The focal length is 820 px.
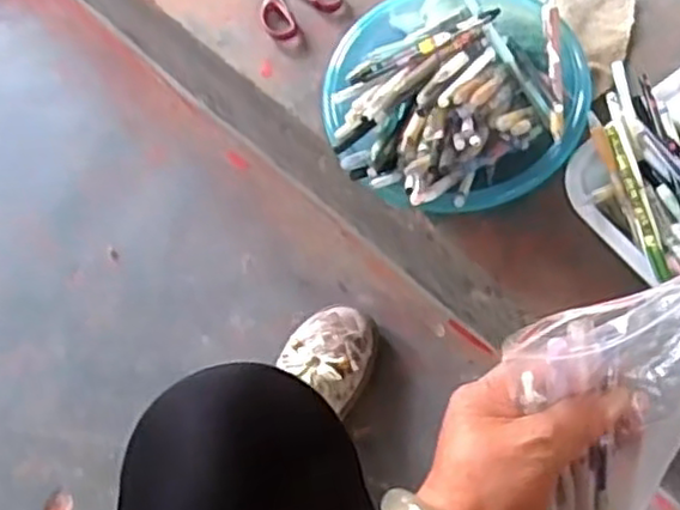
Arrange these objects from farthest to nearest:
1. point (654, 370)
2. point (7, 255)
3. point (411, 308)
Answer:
point (7, 255) > point (411, 308) > point (654, 370)

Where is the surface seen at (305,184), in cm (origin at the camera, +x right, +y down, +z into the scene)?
(-3.6, -7.7, 91.4)

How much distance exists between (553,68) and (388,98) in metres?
0.14

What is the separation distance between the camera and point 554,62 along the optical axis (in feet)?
2.22

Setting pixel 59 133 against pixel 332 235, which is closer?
pixel 332 235

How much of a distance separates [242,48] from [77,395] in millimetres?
396

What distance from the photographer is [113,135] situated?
104.7 centimetres

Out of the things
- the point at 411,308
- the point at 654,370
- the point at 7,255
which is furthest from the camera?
the point at 7,255

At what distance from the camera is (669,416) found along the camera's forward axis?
1.298 ft

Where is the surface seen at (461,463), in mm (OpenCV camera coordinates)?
(53, 90, 348)

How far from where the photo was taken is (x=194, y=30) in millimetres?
860

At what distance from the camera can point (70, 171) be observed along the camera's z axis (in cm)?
102.5

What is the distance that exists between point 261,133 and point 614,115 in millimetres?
416

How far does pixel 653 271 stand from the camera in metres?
0.60

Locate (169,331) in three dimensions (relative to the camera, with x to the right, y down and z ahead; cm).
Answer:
(-18.5, 8.4, 91.5)

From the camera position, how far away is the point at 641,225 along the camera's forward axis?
2.012 feet

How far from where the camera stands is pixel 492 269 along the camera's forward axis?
0.71 m

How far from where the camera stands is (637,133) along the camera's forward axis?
0.64 m

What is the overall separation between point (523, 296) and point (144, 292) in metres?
0.45

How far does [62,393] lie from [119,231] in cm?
20.1

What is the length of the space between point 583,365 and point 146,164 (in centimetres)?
75.2

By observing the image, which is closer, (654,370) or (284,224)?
(654,370)

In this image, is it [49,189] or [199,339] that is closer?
[199,339]
